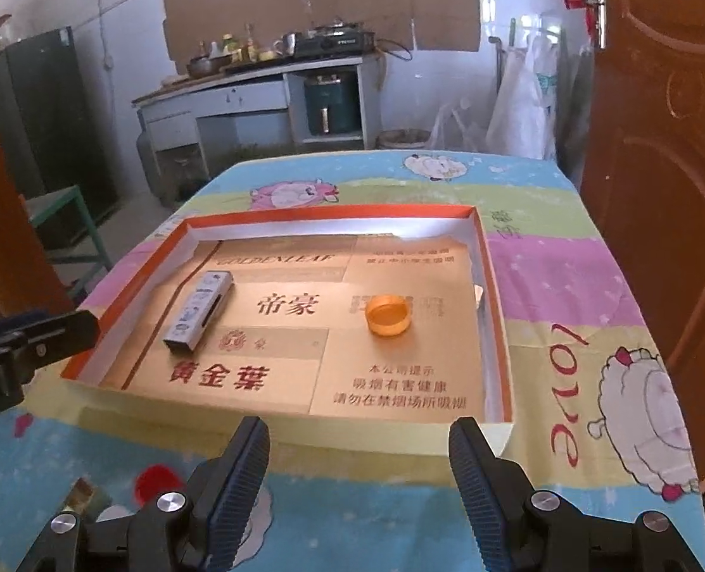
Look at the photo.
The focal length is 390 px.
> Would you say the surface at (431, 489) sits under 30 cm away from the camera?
yes
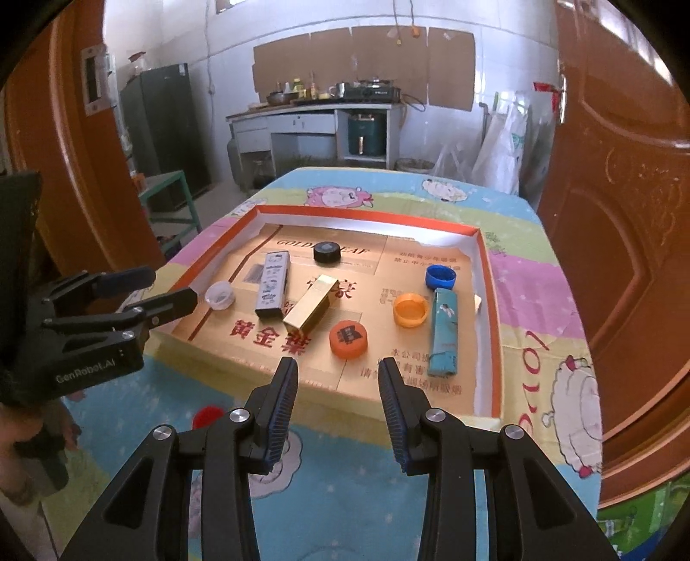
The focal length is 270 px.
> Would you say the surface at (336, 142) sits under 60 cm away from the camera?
no
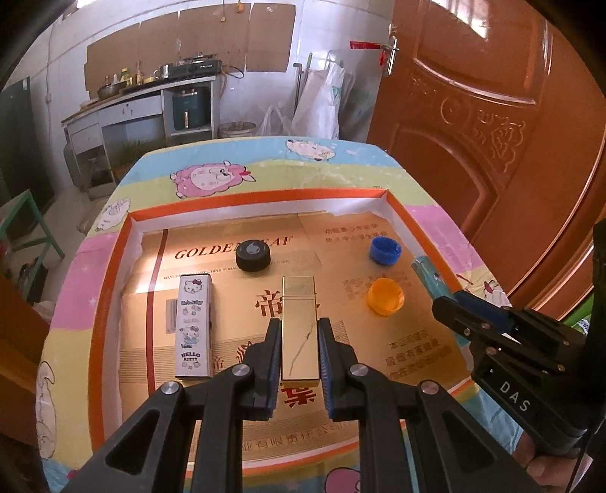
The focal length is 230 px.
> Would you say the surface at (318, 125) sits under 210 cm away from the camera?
yes
